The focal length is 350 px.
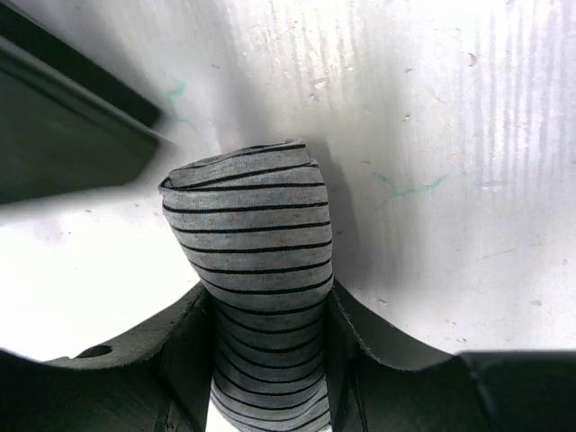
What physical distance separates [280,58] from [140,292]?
5.43 inches

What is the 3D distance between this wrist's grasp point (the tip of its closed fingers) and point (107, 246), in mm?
90

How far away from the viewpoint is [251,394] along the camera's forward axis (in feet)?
0.369

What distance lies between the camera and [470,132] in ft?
0.357

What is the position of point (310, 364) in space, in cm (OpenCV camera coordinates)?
(0.5, 4.6, 11.1)

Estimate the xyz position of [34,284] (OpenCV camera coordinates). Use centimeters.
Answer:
(-15.4, 3.9, 20.6)

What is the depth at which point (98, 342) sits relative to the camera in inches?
8.46

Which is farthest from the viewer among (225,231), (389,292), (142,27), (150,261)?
(150,261)

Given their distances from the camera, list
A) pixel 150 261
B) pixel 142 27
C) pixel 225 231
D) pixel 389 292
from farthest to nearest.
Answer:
1. pixel 150 261
2. pixel 389 292
3. pixel 142 27
4. pixel 225 231

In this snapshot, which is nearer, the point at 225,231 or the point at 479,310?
the point at 225,231

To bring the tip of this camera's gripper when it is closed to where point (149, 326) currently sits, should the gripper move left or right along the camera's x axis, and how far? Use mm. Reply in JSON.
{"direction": "left", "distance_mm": 28}

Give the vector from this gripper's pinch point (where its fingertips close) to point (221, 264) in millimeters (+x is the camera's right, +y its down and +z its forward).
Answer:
(-12, -12, -48)

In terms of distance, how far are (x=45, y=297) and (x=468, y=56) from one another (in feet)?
0.809

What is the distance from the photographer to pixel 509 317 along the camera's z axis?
0.436 feet

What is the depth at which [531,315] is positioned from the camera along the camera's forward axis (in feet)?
0.428

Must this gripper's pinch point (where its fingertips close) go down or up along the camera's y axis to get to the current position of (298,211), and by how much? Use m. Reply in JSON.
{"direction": "up", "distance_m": 0.027}

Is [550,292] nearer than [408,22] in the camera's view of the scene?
No

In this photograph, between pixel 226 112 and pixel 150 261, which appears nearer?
pixel 226 112

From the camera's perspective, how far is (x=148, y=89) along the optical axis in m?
0.131

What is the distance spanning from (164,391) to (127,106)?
4.17 inches

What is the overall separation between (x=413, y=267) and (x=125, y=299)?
15.0 cm

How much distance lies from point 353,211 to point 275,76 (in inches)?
2.17

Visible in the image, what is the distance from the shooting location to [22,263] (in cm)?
20.0

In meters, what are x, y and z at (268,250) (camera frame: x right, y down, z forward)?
(-0.007, 0.009, 0.099)

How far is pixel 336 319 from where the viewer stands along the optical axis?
0.096 metres

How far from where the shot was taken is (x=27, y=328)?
23.1 centimetres

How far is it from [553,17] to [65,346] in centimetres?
29.2
